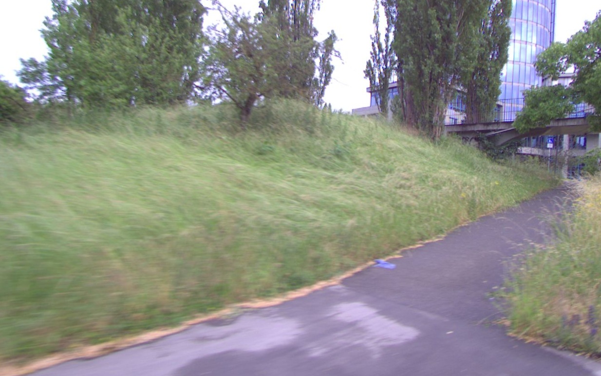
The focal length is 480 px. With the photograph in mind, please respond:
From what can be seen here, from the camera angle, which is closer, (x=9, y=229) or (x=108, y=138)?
(x=9, y=229)

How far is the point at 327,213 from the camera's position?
835cm

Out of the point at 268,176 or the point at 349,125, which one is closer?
the point at 268,176

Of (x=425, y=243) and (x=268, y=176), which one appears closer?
(x=425, y=243)

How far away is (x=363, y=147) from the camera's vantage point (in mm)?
15451

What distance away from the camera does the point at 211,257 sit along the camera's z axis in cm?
580

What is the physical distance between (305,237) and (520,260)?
9.76 feet

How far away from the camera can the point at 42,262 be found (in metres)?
4.29

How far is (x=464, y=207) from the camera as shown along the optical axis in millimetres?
12147

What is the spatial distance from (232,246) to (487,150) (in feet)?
76.2

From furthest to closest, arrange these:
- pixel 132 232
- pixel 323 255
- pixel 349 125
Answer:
pixel 349 125 > pixel 323 255 > pixel 132 232

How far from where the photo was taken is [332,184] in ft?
32.8

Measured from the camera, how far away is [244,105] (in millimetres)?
13329

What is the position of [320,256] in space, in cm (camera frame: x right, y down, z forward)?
(28, 89, 657)

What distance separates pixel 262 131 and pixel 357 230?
643cm

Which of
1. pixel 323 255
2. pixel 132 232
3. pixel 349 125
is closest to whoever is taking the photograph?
pixel 132 232

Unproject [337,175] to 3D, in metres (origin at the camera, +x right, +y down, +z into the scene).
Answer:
(0.85, -0.27, 10.84)

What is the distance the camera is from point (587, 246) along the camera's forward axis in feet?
19.5

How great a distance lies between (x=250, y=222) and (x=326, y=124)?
8.97 metres

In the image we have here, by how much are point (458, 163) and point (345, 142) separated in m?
6.75

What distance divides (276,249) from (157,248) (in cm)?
155

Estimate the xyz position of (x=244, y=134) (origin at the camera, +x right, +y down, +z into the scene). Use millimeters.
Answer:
(-1513, -1410, 13249)

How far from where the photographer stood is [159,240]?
5.69 metres
